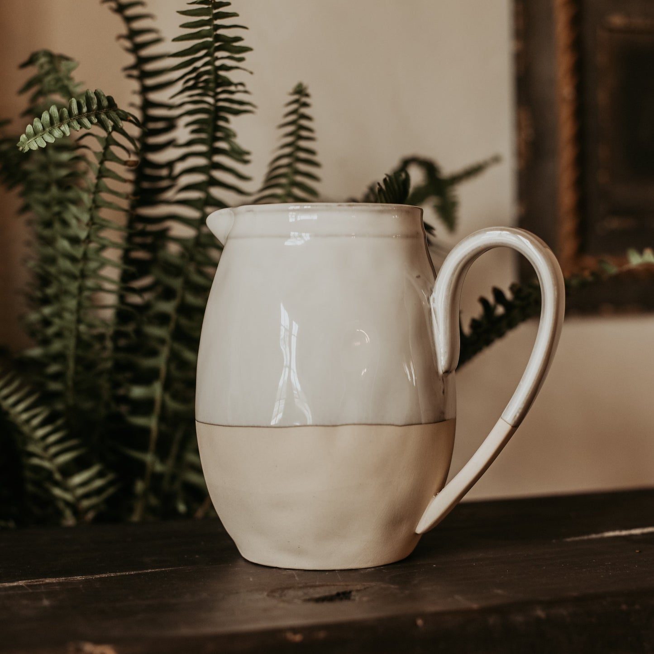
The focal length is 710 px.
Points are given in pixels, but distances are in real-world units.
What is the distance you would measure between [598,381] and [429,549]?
1.85 ft

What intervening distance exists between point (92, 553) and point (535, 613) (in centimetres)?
33

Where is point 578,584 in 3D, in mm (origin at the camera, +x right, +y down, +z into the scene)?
(160, 164, 450)

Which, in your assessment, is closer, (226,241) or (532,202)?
(226,241)

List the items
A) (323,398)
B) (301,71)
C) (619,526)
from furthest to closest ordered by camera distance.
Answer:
(301,71) > (619,526) > (323,398)

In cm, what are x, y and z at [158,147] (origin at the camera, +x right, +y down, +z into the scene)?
(-16, -17, 67)

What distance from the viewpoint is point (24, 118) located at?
79 centimetres

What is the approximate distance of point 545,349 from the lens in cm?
47

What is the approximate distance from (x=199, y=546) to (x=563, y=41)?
0.79 m

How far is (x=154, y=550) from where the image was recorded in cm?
55

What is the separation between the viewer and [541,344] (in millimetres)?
472

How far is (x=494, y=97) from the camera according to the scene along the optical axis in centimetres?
96

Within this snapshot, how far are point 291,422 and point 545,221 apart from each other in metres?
0.63

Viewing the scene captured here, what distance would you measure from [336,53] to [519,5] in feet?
0.85

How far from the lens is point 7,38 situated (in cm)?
80

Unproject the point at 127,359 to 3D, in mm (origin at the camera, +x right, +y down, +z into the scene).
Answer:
(-196, 32, 694)

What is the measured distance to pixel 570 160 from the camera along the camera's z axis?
0.95m

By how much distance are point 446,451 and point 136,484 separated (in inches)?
14.6

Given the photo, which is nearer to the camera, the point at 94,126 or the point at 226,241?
the point at 226,241

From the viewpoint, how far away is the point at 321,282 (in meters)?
0.46

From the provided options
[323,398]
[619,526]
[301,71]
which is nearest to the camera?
[323,398]

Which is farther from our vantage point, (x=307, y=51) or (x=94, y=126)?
(x=307, y=51)

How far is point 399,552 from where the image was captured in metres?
0.50
